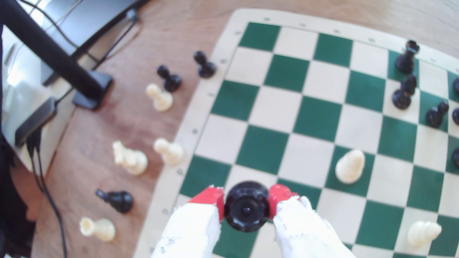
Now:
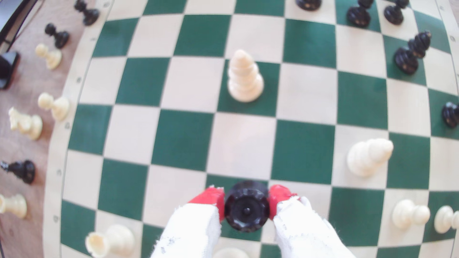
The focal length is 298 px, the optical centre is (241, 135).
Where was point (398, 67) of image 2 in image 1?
[454, 163]
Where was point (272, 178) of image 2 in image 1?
[355, 243]
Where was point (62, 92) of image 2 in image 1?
[175, 138]
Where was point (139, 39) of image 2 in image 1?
[260, 109]
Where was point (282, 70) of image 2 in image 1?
[376, 160]
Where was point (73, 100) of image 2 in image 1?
[188, 150]
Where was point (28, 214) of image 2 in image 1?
[115, 239]
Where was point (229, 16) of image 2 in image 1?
[340, 105]
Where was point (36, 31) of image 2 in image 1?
[136, 61]
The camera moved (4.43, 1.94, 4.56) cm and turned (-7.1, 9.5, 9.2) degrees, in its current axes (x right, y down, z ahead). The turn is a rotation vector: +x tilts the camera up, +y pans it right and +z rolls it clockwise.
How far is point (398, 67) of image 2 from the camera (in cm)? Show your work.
In image 1: (454, 163)
Lens distortion: too large to triangulate
Depth by eye: about 17.1 cm
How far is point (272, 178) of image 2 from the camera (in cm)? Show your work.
In image 1: (355, 243)
Lens distortion: too large to triangulate
Depth by eye: about 16.5 cm
